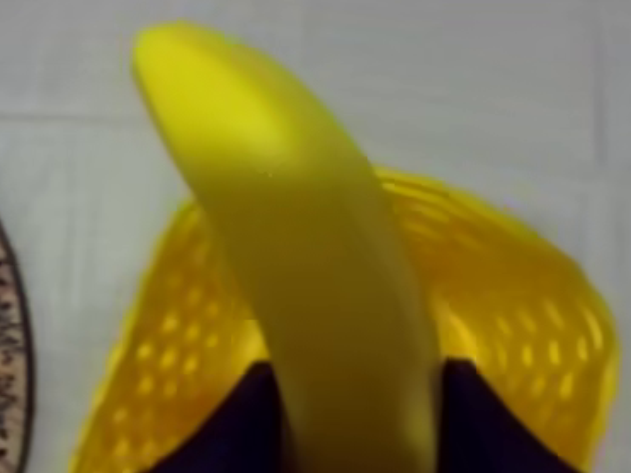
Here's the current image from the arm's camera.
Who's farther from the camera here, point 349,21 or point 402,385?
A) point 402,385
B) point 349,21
B) point 349,21
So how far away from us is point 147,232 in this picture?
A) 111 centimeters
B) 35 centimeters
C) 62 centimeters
B) 35 centimeters
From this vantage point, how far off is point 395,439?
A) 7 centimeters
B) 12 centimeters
B) 12 centimeters
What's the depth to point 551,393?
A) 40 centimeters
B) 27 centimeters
B) 27 centimeters
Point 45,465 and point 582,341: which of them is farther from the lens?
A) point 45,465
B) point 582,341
A) point 45,465
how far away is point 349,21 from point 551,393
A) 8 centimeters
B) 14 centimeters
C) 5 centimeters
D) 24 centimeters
D) 24 centimeters
